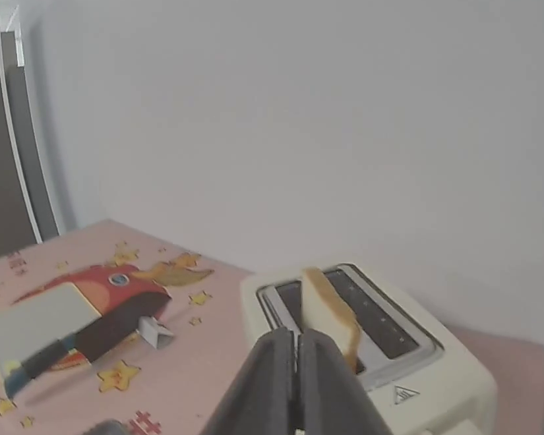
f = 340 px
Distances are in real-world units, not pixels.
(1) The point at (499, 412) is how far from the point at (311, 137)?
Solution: around 41.8cm
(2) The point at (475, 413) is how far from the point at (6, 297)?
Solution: around 85.6cm
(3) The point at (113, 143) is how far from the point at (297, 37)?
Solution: around 69.7cm
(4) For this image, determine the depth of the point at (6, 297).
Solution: around 65.9cm
